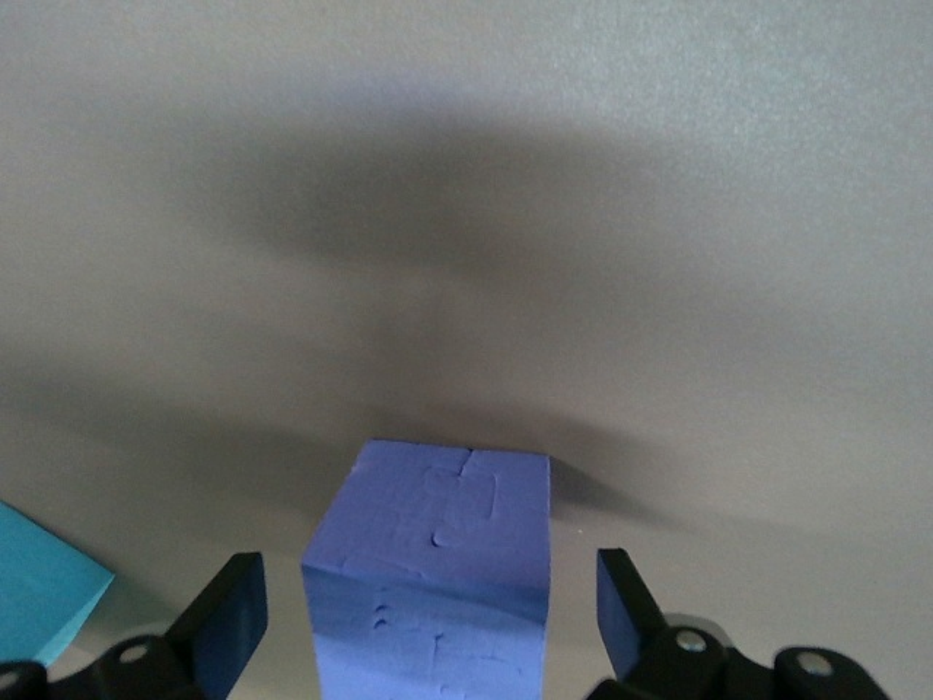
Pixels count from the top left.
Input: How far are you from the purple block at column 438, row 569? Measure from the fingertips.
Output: 2.9 centimeters
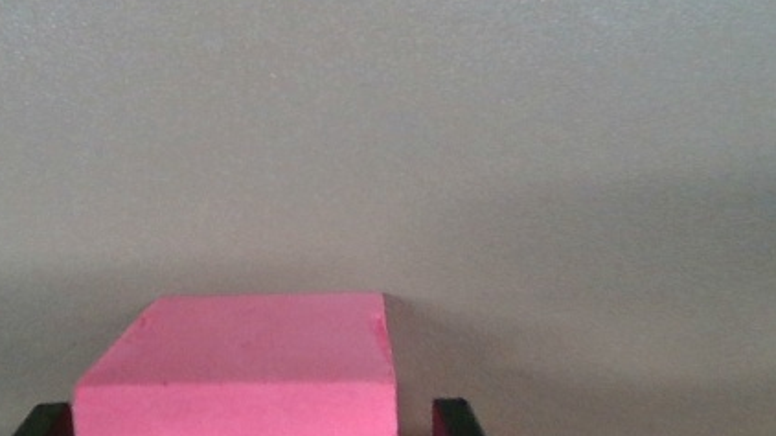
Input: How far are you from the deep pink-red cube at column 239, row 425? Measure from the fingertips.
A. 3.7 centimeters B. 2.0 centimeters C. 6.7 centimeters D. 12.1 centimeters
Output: A
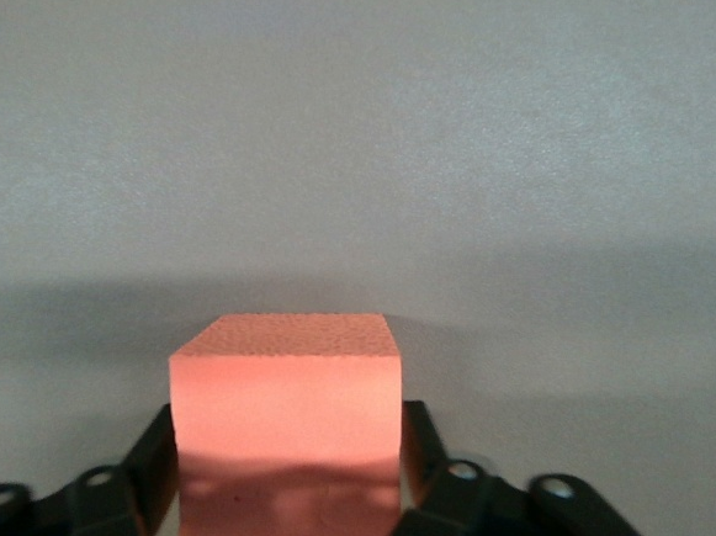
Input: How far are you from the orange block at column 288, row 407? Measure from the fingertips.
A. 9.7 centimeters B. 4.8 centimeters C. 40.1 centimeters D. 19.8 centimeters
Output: B
